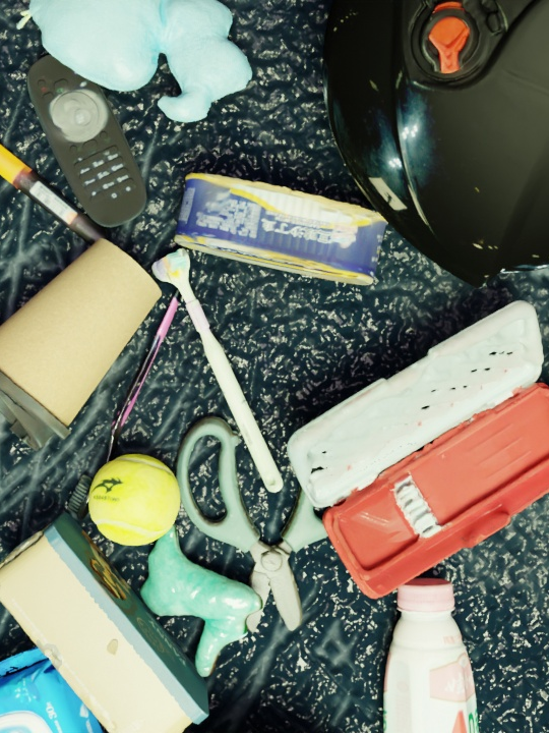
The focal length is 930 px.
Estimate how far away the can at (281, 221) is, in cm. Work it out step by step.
Endpoints: (180, 207), (379, 251)
Real span ≈ 14.6 cm
Span in pixels = √((379 - 180)² + (251 - 207)²) = 204 px
Distance from the camera = focal length · real span / span in pixels = 930 · 14.6 / 204 = 66.6 cm
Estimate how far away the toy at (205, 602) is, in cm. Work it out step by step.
Endpoints: (150, 551), (243, 637)
Real span ≈ 9.2 cm
Span in pixels = √((243 - 150)² + (637 - 551)²) = 127 px
Distance from the camera = focal length · real span / span in pixels = 930 · 9.2 / 127 = 67.4 cm
